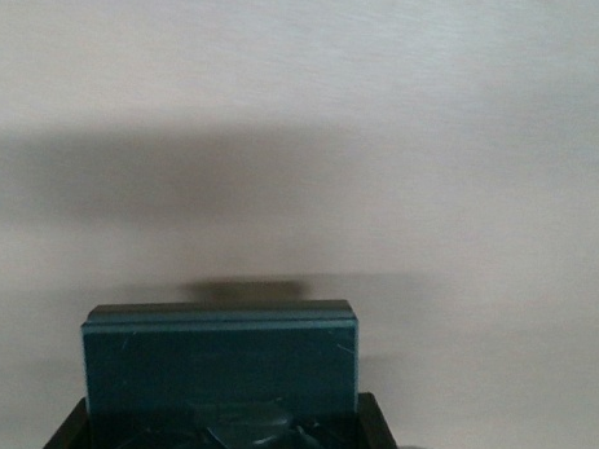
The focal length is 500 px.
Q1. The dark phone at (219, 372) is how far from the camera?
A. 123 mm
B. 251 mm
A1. A

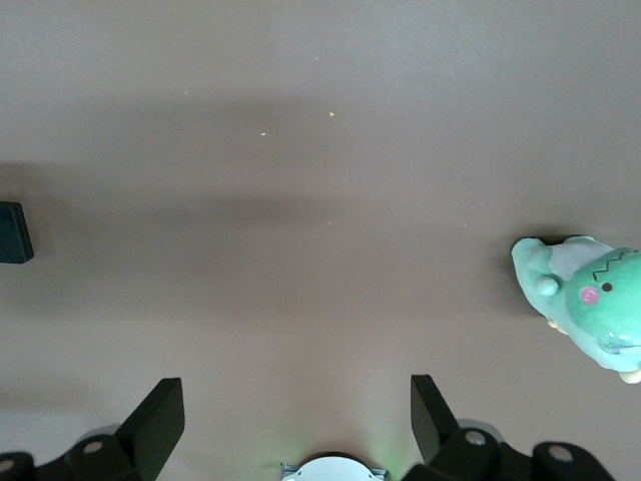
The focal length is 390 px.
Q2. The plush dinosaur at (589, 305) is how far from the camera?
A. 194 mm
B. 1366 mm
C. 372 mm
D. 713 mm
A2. C

